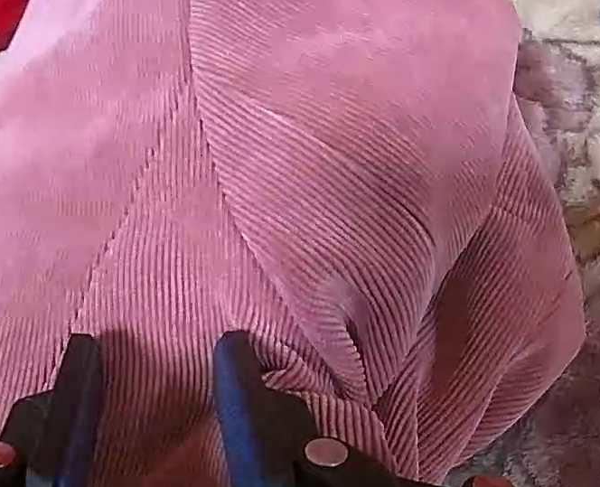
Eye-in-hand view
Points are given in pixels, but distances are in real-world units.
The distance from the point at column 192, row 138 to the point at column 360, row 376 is 0.07m.
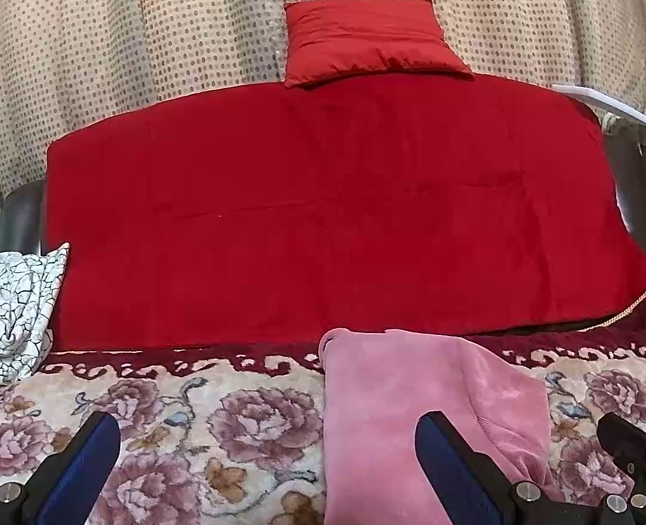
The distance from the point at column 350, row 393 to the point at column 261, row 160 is 0.49m.
